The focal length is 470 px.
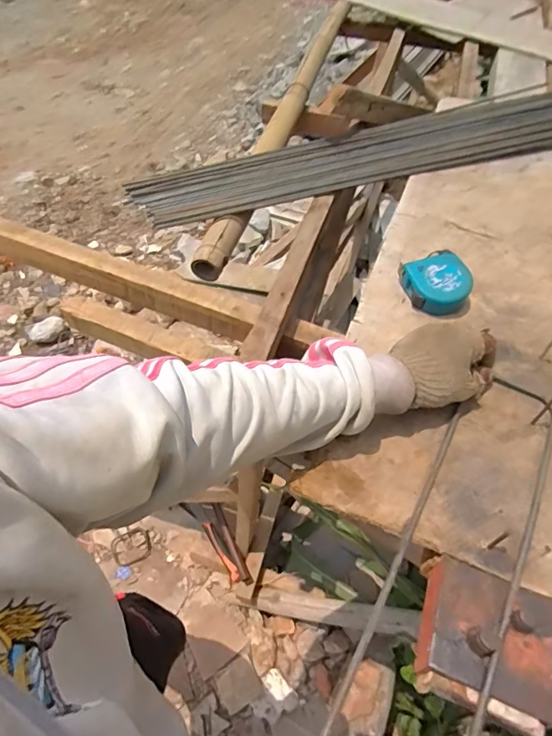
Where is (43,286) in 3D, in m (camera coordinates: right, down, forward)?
(-0.996, -0.351, 1.972)

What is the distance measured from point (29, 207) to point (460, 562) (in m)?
2.541

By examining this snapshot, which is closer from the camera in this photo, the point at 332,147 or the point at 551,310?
the point at 551,310

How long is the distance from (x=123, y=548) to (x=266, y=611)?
459 millimetres

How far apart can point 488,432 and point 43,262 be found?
707 mm

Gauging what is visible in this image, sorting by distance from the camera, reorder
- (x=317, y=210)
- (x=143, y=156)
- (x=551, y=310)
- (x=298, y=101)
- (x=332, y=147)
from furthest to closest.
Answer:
(x=143, y=156) > (x=298, y=101) > (x=332, y=147) > (x=317, y=210) > (x=551, y=310)

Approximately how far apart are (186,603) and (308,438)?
1.093 metres

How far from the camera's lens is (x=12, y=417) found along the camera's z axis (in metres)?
0.235

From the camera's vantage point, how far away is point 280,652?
1.254 meters

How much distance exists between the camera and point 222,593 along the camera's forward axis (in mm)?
1342

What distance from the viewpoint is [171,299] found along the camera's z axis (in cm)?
71.9

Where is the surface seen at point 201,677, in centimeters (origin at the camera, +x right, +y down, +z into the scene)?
(-19.0, 78.2, 124.4)

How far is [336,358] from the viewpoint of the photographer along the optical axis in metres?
0.450

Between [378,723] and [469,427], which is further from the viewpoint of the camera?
[378,723]

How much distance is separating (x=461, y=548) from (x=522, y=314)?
0.337 m

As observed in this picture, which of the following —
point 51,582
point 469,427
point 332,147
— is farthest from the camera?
point 332,147

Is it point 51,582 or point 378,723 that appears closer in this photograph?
point 51,582

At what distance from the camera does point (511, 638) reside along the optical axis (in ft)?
1.330

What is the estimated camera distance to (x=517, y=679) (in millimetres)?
390

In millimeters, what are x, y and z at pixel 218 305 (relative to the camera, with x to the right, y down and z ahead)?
(-87, -95, 703)

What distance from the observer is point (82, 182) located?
2495mm

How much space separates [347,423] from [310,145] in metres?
0.657

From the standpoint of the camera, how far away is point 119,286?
2.434 ft
